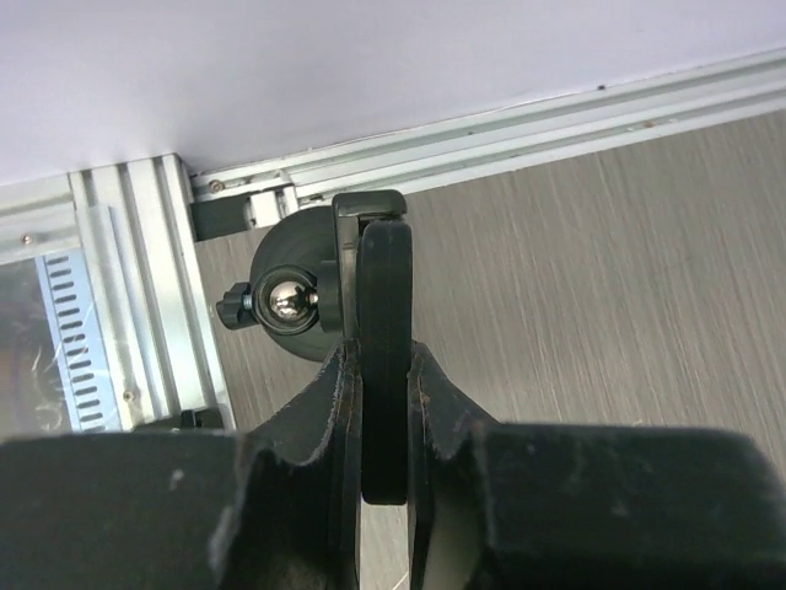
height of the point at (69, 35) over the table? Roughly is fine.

It's 16 centimetres up.

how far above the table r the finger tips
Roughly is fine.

The drop is 26 centimetres.

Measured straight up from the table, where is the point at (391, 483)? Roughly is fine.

Its height is 29 centimetres.

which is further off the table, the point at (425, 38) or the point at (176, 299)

The point at (425, 38) is higher.

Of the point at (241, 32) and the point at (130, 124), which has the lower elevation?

The point at (130, 124) is lower.

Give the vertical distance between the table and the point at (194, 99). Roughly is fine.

It's 7 centimetres up.

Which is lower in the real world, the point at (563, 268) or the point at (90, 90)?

It's the point at (563, 268).

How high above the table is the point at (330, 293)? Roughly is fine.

It's 24 centimetres up.

